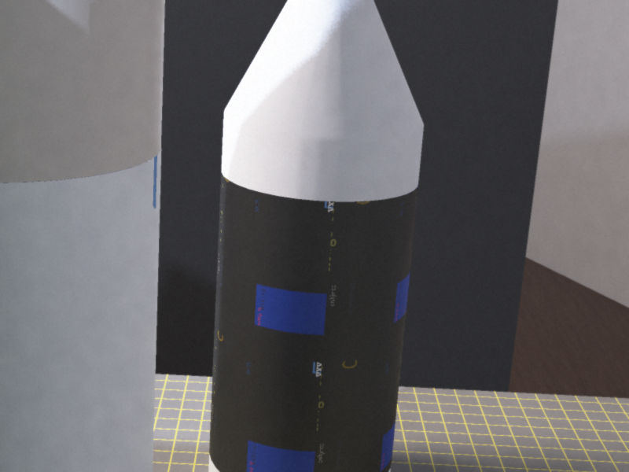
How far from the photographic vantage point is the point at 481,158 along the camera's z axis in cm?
80.3

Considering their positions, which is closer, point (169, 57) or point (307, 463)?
point (307, 463)

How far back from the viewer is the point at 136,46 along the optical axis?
0.24m

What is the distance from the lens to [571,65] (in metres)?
3.40

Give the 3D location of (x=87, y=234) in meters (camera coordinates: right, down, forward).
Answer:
(-0.048, 0.000, 0.239)

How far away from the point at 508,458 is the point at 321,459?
0.348 ft

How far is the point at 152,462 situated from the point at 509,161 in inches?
22.03

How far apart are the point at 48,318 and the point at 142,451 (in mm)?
52

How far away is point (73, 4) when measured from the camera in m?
0.22

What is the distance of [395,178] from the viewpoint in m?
0.35

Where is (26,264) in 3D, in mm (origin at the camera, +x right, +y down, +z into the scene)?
(-60, 6, 233)

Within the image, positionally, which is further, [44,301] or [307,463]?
[307,463]

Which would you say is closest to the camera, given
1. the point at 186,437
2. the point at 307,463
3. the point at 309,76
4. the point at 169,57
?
the point at 309,76

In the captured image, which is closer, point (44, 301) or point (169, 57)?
point (44, 301)

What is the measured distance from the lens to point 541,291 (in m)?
3.35

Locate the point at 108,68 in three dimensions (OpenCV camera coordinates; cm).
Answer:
(-4.3, -3.5, 23.2)

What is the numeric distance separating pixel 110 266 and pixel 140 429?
47mm

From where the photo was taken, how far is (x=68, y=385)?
0.25m

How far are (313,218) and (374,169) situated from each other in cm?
2.4

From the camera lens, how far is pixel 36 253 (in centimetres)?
23.3

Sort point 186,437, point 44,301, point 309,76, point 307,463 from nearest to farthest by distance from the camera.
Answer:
1. point 44,301
2. point 309,76
3. point 307,463
4. point 186,437

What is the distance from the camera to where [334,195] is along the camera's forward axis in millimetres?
346

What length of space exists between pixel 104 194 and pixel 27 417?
0.168ft
